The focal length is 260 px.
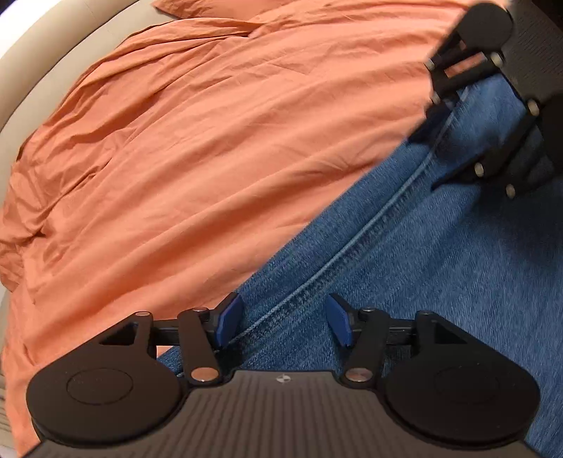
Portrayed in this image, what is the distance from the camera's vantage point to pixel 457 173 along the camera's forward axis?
146 mm

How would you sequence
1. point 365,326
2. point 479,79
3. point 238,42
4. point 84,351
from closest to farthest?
point 84,351
point 365,326
point 479,79
point 238,42

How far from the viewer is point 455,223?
0.131 meters

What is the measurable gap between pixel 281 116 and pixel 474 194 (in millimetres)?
192

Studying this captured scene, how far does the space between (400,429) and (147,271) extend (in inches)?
8.20

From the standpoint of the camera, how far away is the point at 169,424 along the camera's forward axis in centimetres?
4.1

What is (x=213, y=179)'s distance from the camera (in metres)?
0.225

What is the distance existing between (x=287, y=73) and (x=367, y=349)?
349 mm

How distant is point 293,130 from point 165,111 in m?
0.324

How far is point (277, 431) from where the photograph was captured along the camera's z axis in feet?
0.138

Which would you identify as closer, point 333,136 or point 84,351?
point 84,351

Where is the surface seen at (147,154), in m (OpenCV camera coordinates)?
(-0.192, -0.113, 0.326)

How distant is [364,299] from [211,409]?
3.93 inches

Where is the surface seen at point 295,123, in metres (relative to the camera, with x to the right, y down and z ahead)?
(0.013, -0.104, 0.230)

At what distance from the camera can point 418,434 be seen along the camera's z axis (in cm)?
3.7

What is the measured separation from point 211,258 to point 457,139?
20.7cm

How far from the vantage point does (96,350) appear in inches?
2.34

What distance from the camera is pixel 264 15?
547 millimetres

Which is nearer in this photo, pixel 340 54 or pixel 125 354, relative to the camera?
pixel 125 354

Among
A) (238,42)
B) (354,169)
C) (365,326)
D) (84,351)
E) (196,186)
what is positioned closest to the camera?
(84,351)

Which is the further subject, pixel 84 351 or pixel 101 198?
pixel 101 198

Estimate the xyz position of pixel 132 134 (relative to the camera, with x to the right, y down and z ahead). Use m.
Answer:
(-0.282, -0.188, 0.410)

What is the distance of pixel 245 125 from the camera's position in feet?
0.846
